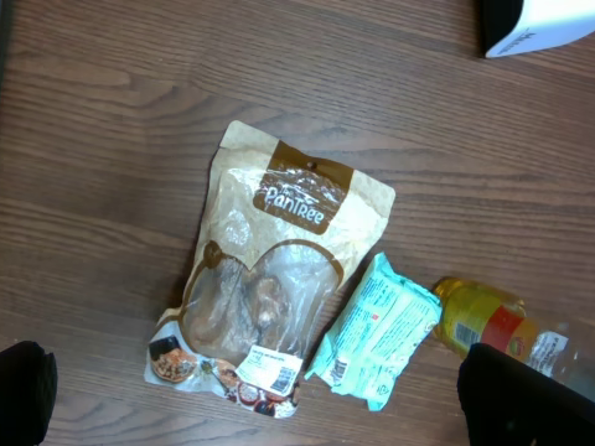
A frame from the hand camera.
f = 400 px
Operator: Answer with one object name: which is farther from the gripper's fingertips, the PanTree snack bag at x=298, y=209 or the white barcode scanner?
Robot: The white barcode scanner
Operator: Is the teal packet down or up from the white barcode scanner as it appears in the image?
Robot: Down
Operator: Which side of the frame must the teal packet be shifted toward so it is in line with the gripper?
Robot: Left
